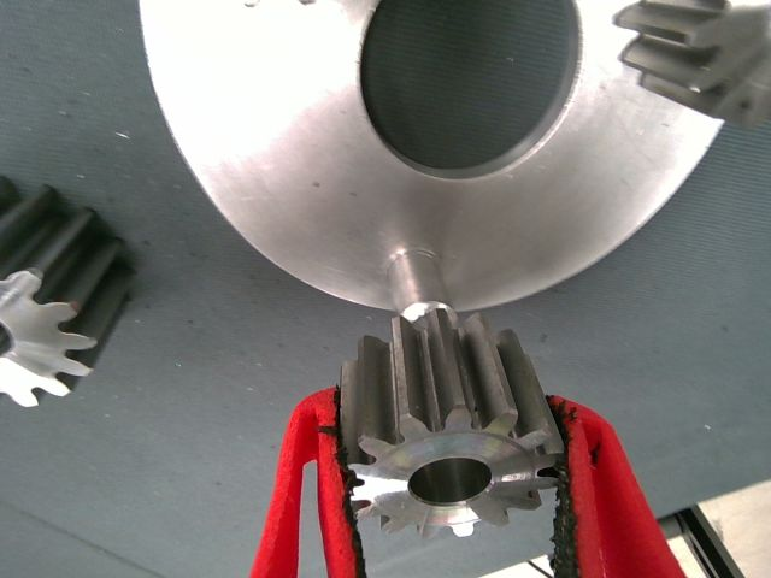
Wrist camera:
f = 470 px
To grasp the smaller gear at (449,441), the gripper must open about 3.7 cm.
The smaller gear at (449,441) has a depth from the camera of 7.9 cm.
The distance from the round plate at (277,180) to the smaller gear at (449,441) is 7.5 cm.
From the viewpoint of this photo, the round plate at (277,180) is 11.6 cm away.
